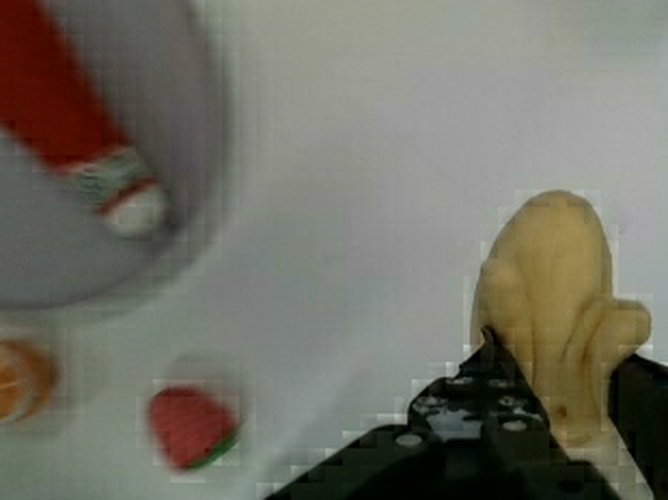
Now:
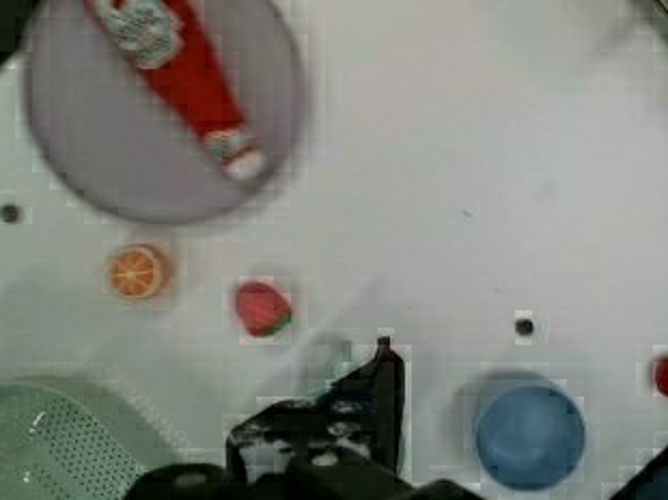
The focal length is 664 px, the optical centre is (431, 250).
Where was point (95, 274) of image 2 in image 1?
out of view
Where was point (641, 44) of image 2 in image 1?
out of view
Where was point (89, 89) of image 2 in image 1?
out of view
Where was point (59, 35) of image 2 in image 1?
out of view
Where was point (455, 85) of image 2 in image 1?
out of view
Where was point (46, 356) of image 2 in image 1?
out of view
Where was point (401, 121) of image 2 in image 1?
out of view
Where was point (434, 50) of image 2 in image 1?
out of view
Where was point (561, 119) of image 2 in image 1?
out of view
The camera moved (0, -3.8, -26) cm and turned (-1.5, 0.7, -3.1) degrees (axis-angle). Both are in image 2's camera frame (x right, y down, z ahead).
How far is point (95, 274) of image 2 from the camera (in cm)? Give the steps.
Same point in image 1: out of view, so can't triangulate
Depth by eye ≈ 55.8 cm
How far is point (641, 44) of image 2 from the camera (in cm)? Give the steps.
Same point in image 1: out of view, so can't triangulate
Depth by eye ≈ 54.4 cm
